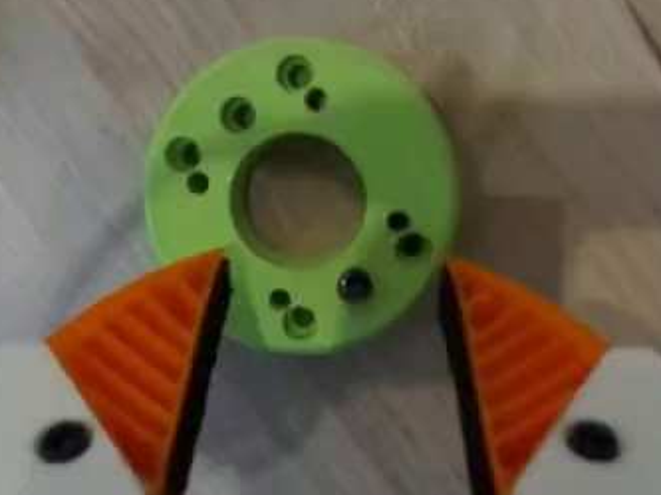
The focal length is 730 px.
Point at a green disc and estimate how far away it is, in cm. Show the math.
Position in the image: (314, 88)
Edges: (196, 76), (410, 303)
Size in pixels = √((410 - 196)² + (303 - 76)²) = 312 px
Physical size ≈ 8.6 cm
Depth = focal length · physical size / size in pixels = 730 · 8.6 / 312 = 20.1 cm
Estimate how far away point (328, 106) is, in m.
0.197
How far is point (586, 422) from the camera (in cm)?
15.1
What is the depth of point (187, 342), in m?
0.173
